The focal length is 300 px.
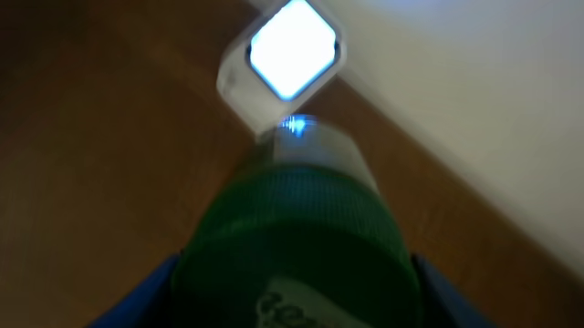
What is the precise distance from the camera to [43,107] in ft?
0.997

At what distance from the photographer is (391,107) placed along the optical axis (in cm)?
41.6

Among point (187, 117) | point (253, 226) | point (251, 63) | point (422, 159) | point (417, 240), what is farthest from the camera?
point (422, 159)

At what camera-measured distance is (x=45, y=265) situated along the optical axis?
27.5 centimetres

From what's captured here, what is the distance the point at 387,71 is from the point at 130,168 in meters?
0.321

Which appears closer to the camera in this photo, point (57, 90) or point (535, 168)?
point (57, 90)

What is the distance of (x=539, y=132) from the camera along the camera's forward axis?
1.043 ft

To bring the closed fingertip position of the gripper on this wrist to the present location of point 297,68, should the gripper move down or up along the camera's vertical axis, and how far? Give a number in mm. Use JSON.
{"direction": "up", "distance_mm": 133}

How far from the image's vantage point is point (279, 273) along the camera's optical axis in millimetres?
64

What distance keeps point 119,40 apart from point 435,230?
1.517 ft

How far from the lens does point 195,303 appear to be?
68 mm

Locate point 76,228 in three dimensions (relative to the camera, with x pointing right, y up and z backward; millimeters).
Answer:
(-209, -64, -288)

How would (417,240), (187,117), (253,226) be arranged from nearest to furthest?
(253,226) → (187,117) → (417,240)

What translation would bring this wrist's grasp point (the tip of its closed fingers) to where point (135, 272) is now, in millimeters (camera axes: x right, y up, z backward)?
(-153, -75, -199)

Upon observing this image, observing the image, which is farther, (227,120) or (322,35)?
(227,120)

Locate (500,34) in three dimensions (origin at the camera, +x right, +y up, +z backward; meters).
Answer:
(0.189, 0.115, -0.262)

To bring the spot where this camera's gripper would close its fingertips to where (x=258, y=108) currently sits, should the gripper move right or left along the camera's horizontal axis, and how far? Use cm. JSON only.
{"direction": "left", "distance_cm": 3.4}

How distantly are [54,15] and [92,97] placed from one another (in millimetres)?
106

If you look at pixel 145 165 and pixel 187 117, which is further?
pixel 187 117

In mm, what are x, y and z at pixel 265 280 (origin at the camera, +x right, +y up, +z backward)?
(-5, -26, -65)

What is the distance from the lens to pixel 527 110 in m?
0.305

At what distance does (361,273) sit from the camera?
64 mm

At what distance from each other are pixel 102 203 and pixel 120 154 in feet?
0.176

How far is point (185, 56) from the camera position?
35.7 centimetres

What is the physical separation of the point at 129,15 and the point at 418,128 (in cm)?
40.1

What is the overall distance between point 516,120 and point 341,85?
20.7cm

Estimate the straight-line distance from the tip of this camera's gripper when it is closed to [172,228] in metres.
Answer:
0.252
